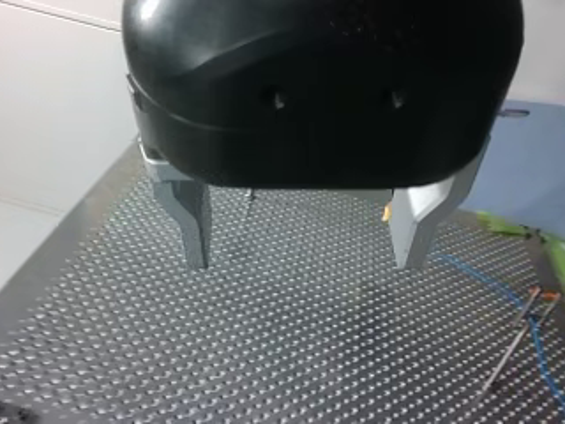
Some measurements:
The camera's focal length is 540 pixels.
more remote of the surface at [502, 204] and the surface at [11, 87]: surface at [11, 87]
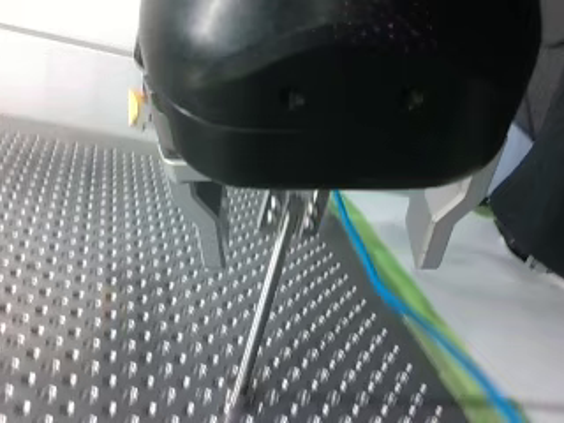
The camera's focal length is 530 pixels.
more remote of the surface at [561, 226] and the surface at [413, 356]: surface at [561, 226]
